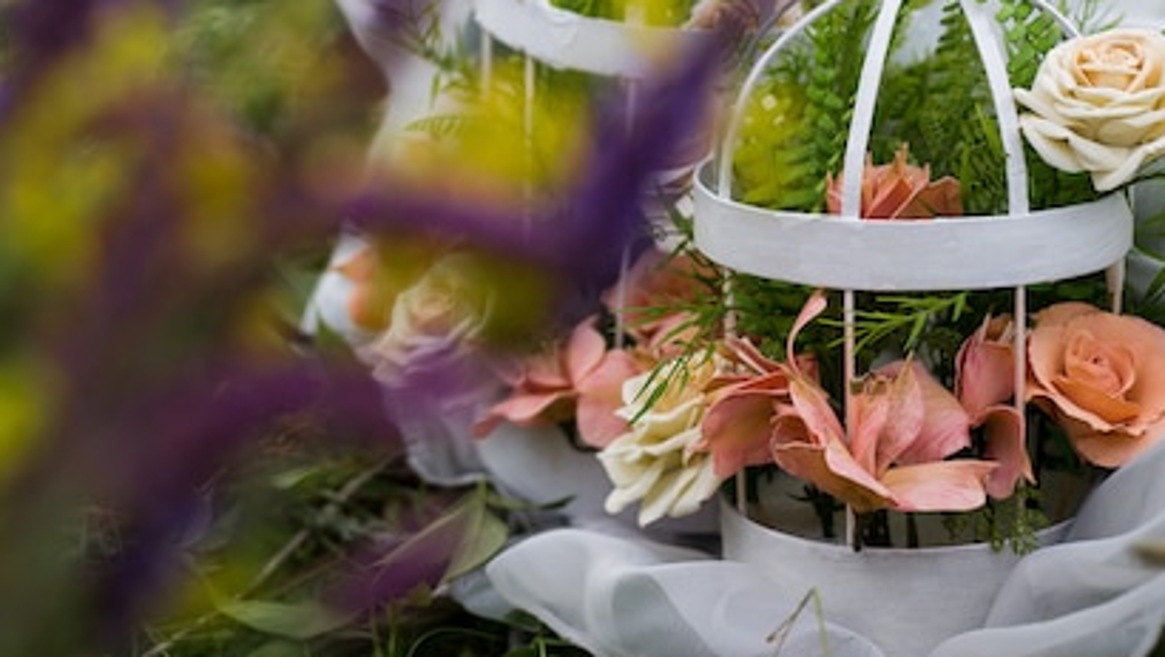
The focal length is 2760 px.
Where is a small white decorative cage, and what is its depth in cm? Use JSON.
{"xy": [916, 106], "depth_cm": 107.0}
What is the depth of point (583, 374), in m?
1.111
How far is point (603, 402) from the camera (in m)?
1.098
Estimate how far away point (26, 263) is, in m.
0.655
